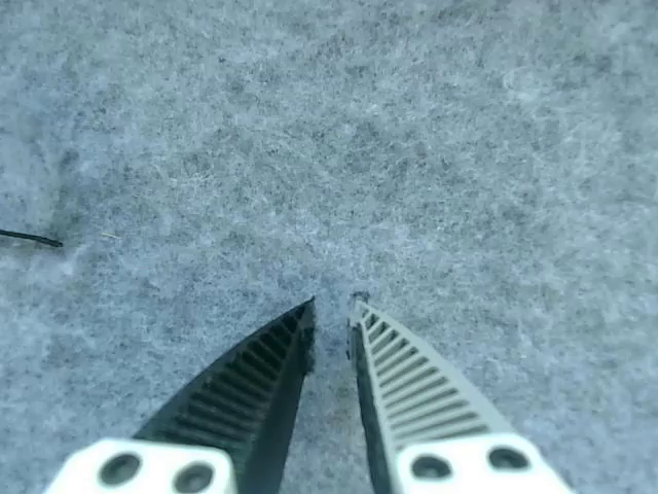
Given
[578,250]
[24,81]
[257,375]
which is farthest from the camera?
[24,81]

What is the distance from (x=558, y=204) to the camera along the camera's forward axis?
128 millimetres

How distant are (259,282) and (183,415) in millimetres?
54

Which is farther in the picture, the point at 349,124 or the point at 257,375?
the point at 349,124

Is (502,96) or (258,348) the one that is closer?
(258,348)

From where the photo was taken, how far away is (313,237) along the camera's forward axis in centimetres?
13.5

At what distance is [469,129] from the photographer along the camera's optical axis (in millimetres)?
132

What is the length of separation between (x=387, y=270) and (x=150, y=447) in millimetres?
78

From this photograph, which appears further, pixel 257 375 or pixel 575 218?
pixel 575 218

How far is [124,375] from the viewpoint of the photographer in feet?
0.46

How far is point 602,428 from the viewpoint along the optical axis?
12.5cm

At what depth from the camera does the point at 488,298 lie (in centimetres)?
12.9

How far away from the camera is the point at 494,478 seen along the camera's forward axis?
7.1cm

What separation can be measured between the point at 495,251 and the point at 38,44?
15.6cm

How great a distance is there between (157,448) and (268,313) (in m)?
0.06

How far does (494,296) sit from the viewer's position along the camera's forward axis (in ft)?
0.42

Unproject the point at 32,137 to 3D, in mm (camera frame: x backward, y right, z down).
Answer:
(-147, -94, -34)

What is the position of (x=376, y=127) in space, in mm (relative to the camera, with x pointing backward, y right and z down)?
(-135, 14, -35)

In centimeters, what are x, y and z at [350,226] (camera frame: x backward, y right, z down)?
(-13.4, 0.6, -0.5)

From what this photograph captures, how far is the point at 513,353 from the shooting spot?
0.13 m

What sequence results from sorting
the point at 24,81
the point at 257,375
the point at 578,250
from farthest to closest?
the point at 24,81, the point at 578,250, the point at 257,375

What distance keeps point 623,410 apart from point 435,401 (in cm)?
6.7

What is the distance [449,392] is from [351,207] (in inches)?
2.37
